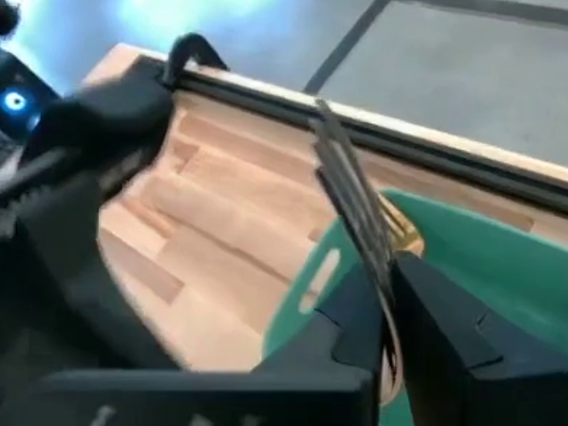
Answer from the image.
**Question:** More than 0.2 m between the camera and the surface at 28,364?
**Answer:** no

